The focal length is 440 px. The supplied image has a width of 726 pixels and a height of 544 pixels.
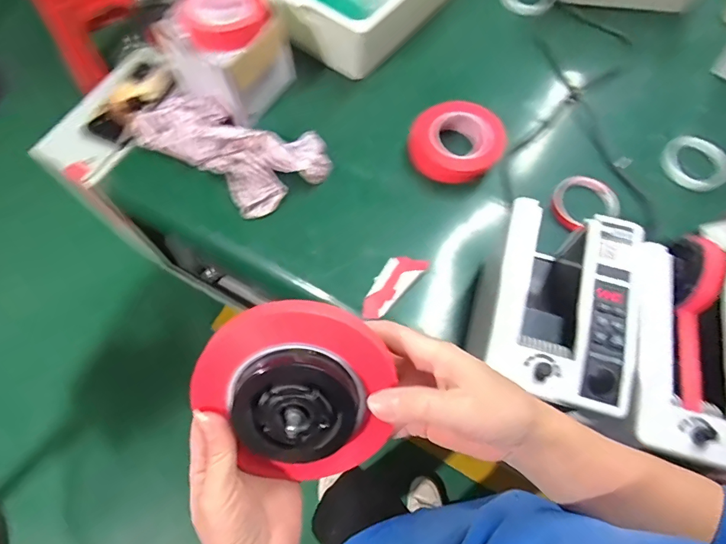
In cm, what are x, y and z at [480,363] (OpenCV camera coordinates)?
(7.2, 5.7, 27.0)

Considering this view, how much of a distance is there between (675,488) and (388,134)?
1.850 ft

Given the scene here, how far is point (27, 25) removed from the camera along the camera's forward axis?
1.683m

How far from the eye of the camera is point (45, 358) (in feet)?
4.723

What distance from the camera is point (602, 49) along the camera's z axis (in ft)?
2.742

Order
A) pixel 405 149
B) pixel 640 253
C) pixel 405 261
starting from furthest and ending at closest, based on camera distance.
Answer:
1. pixel 405 149
2. pixel 405 261
3. pixel 640 253

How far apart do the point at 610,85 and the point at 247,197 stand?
0.740 meters

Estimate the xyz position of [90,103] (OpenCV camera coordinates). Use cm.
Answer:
(-42.1, -26.0, 68.2)

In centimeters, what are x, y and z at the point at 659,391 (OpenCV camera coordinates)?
(27.3, 11.0, 40.4)

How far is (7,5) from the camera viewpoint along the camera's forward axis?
1673mm

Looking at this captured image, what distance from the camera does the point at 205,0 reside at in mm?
616

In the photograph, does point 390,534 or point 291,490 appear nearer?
point 291,490

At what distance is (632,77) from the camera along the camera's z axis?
86.0 centimetres

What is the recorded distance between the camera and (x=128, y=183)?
0.646 metres

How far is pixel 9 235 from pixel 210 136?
50.29 inches

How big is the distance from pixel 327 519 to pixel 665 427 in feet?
1.373

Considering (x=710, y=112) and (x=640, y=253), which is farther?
(x=710, y=112)

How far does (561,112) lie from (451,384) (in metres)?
0.619

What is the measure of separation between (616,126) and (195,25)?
63.7 cm

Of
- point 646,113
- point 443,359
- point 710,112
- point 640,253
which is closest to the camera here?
point 443,359

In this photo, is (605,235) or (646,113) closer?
(605,235)

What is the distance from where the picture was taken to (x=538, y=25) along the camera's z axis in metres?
0.828

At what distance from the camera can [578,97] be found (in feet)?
2.335
